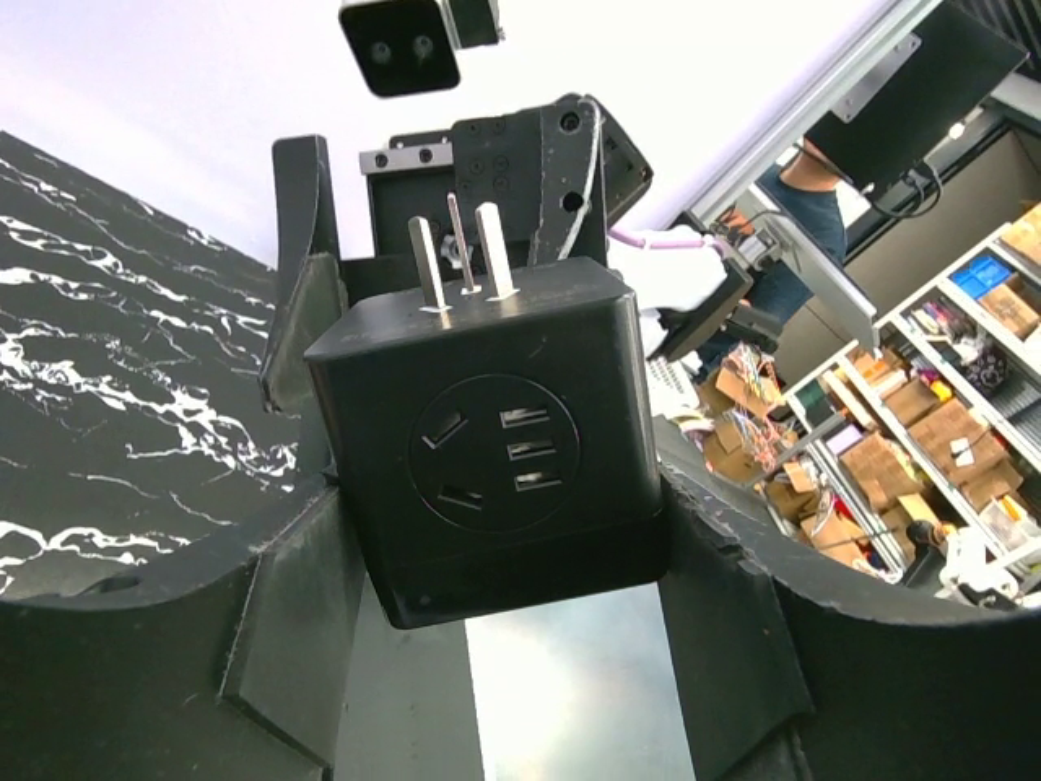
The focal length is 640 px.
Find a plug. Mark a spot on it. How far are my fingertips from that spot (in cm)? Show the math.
Where the fingertips would meet: pixel (514, 478), depth ≈ 14.9 cm
Plug: pixel (485, 407), depth ≈ 11.2 cm
Ahead = object depth − fingertip depth = 11.2 − 14.9 = -3.7 cm
Right of the fingertips ≈ -0.5 cm
Down from the fingertips ≈ -1.7 cm
Distance = √(ahead² + right² + down²) = √((-3.7)² + (-0.5)² + (-1.7)²) = 4.1 cm
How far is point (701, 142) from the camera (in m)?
0.769
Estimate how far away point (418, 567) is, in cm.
12.1
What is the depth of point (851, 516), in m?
3.527
